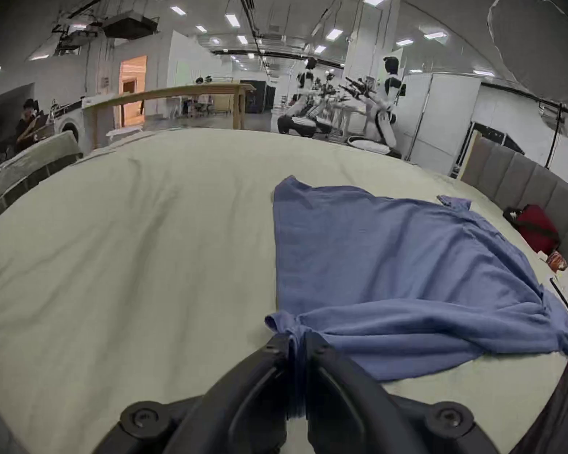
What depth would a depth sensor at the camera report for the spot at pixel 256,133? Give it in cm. 87.1
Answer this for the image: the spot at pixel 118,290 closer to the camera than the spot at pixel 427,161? Yes
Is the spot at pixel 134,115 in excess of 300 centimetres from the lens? Yes
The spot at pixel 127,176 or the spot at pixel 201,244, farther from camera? spot at pixel 127,176
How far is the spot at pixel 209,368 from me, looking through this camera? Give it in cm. 10.7
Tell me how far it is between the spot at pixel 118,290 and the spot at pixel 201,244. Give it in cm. 9.7
